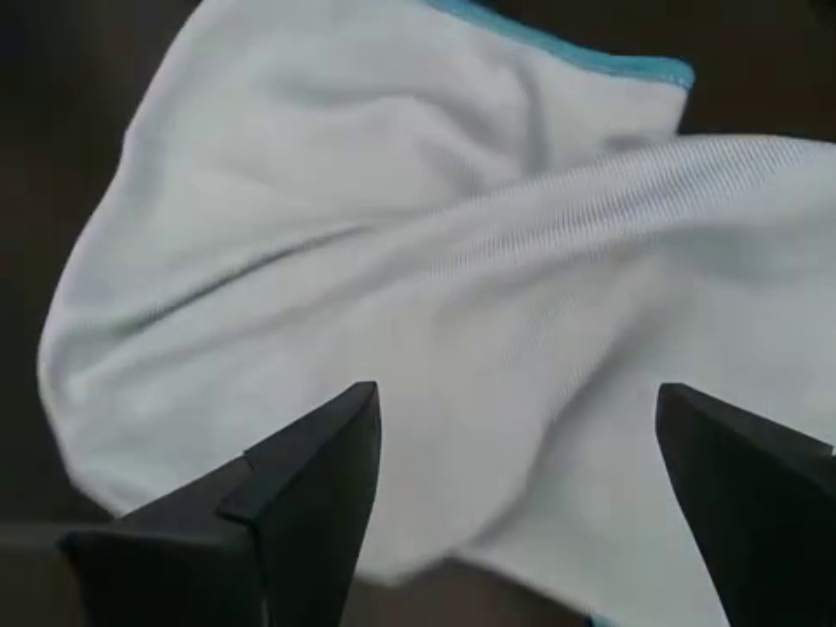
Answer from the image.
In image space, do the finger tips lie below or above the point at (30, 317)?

Below.

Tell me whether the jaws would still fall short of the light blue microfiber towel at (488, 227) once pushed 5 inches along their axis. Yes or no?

No.

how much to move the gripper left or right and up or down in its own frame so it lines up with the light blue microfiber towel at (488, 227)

0.3 inches left, 1.1 inches up.

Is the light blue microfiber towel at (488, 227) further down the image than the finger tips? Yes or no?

No.

